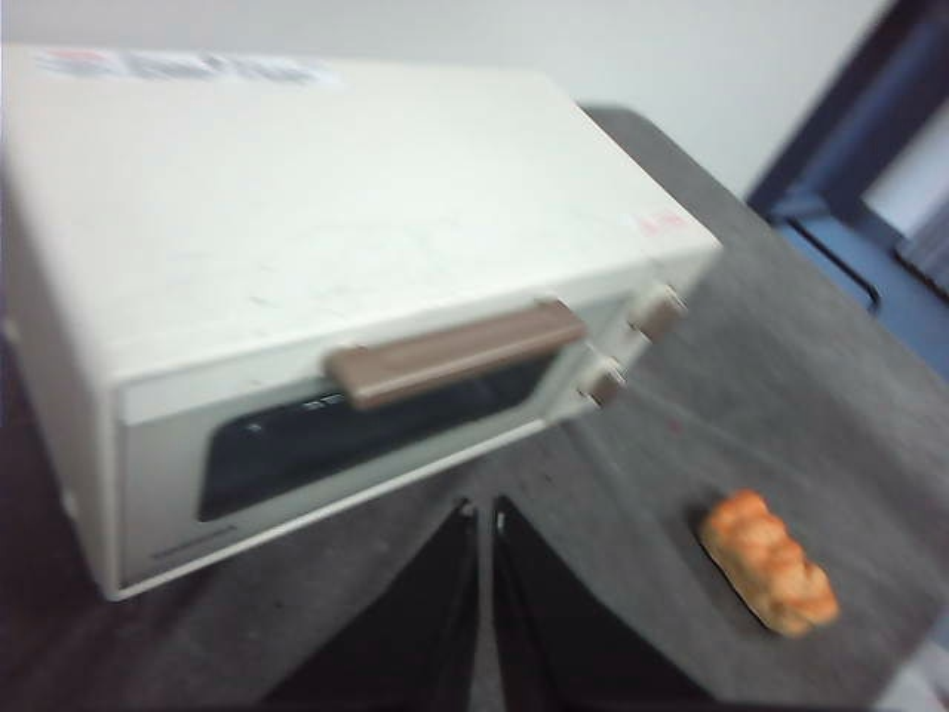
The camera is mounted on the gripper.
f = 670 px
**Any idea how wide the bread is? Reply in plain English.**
I'd put it at 5.9 cm.

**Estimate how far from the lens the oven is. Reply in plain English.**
I'd say 28.4 cm.

